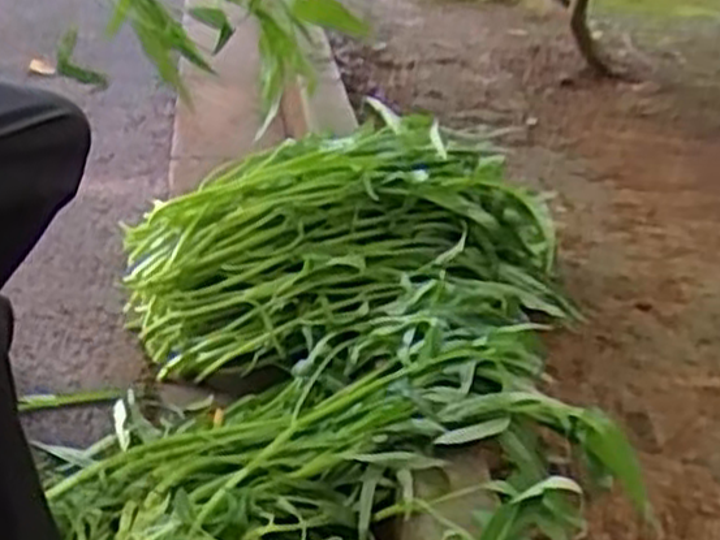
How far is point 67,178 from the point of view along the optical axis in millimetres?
1086

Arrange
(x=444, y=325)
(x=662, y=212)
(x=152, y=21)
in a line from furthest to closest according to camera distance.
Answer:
1. (x=662, y=212)
2. (x=444, y=325)
3. (x=152, y=21)

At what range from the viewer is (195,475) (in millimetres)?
1042

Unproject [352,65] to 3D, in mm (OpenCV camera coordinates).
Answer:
(-16, -412, 2000)

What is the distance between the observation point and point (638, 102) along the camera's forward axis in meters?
2.01

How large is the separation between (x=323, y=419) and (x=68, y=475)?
28.8 cm

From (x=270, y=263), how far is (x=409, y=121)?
10.46 inches

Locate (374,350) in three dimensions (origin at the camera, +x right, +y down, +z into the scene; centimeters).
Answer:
(1.5, 9.0, 111.8)

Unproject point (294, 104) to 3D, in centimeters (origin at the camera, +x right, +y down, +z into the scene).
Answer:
(-11.7, -29.7, 177.8)

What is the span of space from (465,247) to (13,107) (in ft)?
1.78

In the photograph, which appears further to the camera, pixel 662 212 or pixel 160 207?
pixel 662 212

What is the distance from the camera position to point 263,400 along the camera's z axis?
1.14 m

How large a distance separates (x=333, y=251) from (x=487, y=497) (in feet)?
1.34

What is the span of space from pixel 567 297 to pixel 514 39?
1016mm

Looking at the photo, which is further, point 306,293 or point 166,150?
point 166,150

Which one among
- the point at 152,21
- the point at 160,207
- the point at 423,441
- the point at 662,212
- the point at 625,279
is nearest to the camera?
the point at 152,21

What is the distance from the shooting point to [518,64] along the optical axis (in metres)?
2.07

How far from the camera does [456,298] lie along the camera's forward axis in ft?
3.66

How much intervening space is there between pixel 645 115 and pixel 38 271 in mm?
1206

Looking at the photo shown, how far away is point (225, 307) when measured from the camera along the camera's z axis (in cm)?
122.1

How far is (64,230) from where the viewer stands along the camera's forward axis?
1524 mm

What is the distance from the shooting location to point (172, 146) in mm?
1807

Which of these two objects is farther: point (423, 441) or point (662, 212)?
point (662, 212)
